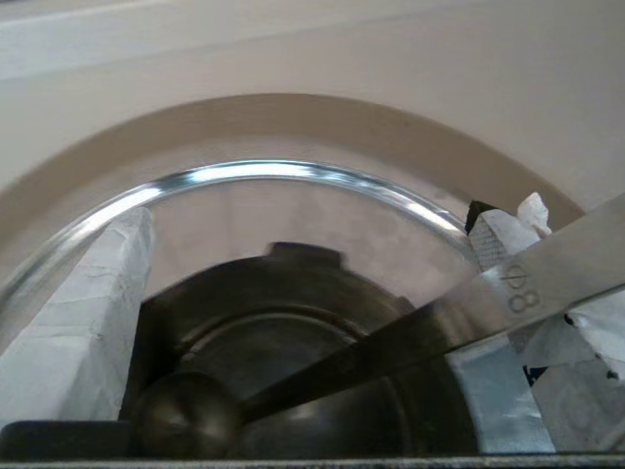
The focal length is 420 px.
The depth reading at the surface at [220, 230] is 16.9 centimeters.
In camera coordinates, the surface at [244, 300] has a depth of 15.9 centimeters.
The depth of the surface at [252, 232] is 16.9 centimeters.
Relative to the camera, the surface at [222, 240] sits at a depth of 16.7 centimeters.
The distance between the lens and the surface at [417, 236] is 17.4 centimeters.
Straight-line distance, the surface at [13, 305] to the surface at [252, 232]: 9.4 centimeters.
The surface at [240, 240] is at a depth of 16.8 centimeters.
